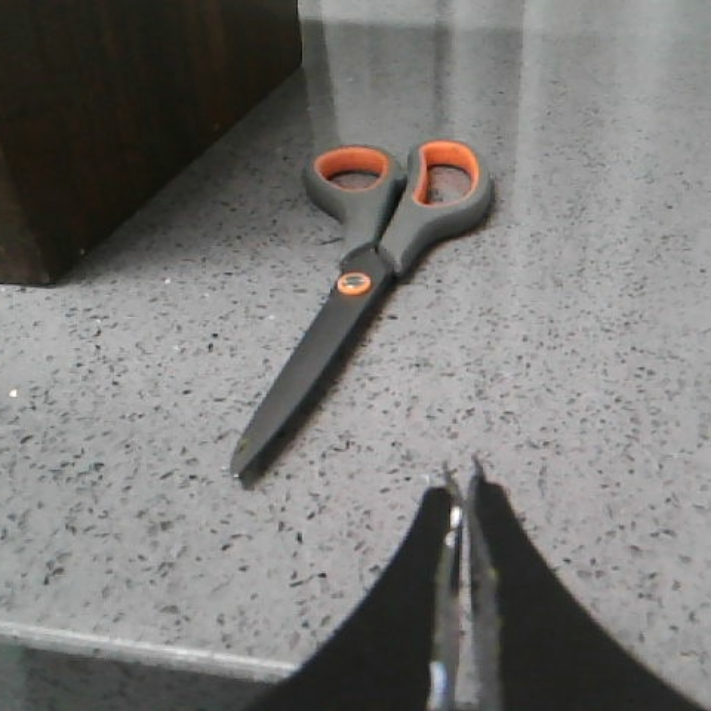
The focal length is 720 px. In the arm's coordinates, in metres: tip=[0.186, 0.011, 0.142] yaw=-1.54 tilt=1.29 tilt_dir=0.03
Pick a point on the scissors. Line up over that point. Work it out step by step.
Scissors: pixel (394, 218)
Spot straight below the gripper: (473, 664)
Offset right in the image ≈ -0.023 m
Offset up in the image ≈ 0.167 m
Image right, in the arm's axes = (cos(yaw), sin(yaw)) = (cos(-1.54), sin(-1.54)) = (0.031, -1.000)
Image up, in the arm's axes = (-sin(yaw), cos(yaw)) = (1.000, 0.031)
Move = offset right × image right + offset up × image up = -0.023 × (0.031, -1.000) + 0.167 × (1.000, 0.031) = (0.166, 0.028) m
Goal = tip + move = (0.186, 0.011) + (0.166, 0.028) = (0.352, 0.039) m
Distance to move = √(0.166² + 0.028²) = 0.168 m
Lined up before the move (within 0.02 m)? 0.168 ≥ 0.02, so no
